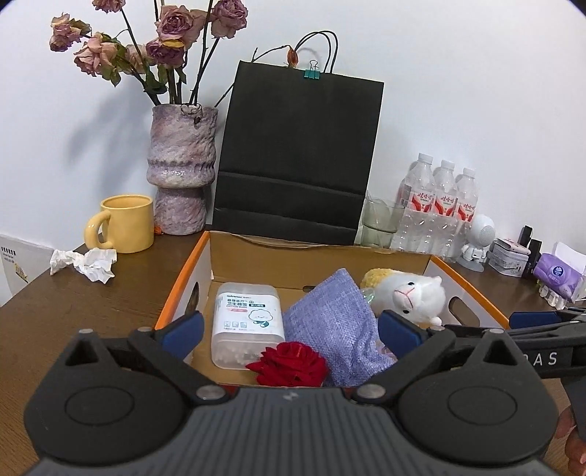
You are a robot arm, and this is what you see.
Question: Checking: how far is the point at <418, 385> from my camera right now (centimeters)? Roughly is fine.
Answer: 6

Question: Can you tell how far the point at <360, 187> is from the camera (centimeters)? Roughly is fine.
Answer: 45

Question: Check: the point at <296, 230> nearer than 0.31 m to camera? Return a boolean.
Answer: false

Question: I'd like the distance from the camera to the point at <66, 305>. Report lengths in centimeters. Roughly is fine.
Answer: 24

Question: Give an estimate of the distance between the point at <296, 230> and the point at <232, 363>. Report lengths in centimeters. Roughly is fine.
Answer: 30

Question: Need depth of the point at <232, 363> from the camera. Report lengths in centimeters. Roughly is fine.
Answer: 22

